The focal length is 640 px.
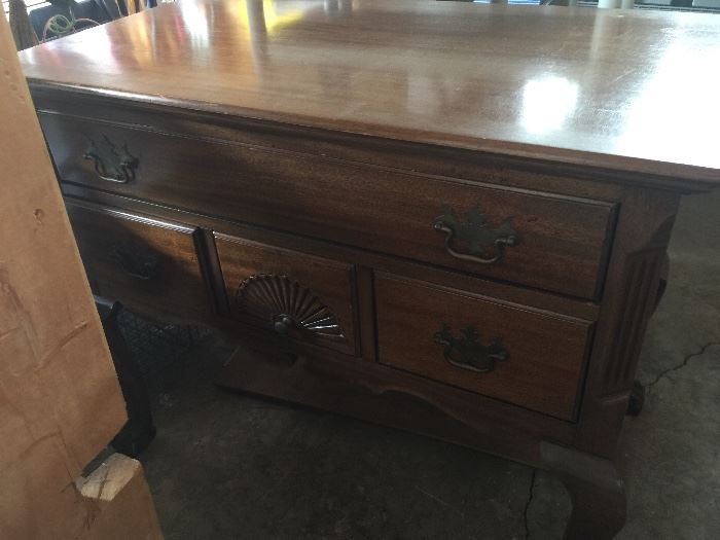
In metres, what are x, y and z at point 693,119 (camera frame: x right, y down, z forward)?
(0.34, -0.15, 0.66)

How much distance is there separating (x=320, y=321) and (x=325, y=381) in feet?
1.34

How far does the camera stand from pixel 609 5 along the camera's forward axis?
1.59 metres

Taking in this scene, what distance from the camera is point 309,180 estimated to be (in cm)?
79

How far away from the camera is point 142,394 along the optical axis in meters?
1.19

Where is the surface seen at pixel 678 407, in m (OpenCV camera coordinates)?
(0.62, 0.27, 1.25)

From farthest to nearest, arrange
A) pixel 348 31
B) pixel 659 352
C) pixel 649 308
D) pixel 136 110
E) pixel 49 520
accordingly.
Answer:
pixel 659 352
pixel 348 31
pixel 136 110
pixel 649 308
pixel 49 520

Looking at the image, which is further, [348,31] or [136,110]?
[348,31]

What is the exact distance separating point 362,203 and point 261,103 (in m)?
0.17

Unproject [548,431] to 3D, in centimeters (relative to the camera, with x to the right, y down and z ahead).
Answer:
(24, 21, 82)

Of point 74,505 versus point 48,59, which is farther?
point 48,59

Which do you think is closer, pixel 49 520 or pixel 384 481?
pixel 49 520

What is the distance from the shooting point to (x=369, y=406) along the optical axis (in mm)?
1258

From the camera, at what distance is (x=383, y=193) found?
75cm

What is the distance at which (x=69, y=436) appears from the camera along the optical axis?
34cm

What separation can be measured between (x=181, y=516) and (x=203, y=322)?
0.35 metres

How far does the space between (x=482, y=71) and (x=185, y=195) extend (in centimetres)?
44

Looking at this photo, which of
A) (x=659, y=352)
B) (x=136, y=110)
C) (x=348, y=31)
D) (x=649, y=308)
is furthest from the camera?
(x=659, y=352)

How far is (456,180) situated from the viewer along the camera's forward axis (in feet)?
2.27

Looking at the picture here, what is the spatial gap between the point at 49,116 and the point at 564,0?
3.60ft

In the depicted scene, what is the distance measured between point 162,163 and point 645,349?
107 cm

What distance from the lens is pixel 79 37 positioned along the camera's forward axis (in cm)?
112

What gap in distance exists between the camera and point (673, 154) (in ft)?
1.93
